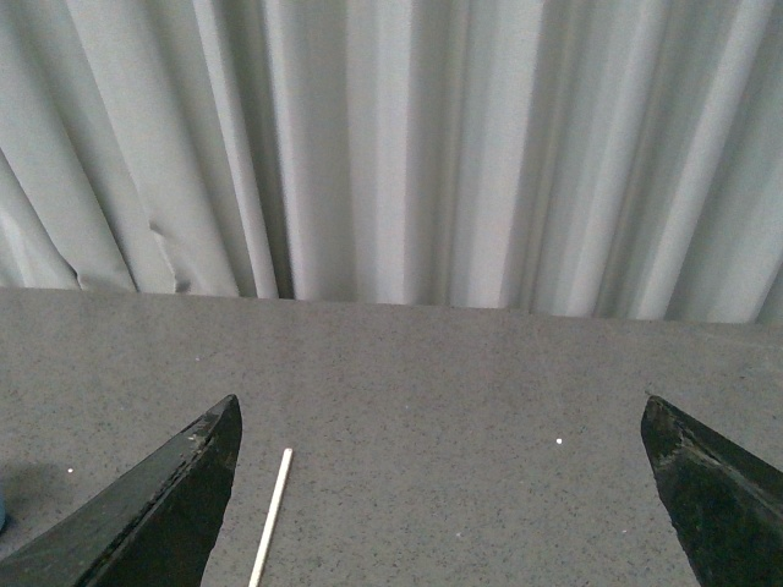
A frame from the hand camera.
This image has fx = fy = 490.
Prompt: What side-to-side motion aligns the claw with the stick (centimeters)? Roughly is fine. Say it as you would aloud.
Response: eleven centimetres left

Prompt: Please tell me how far I should go up or down in the gripper's frame to center on the stick. Give it in centimeters. Roughly is fine. Say it as you would aloud.
Response: twenty-eight centimetres down

Prompt: how far do I still have to push forward to be even with the stick
Give it in centimeters. Roughly is fine. Say it as you would aloud.
Response: twenty-four centimetres

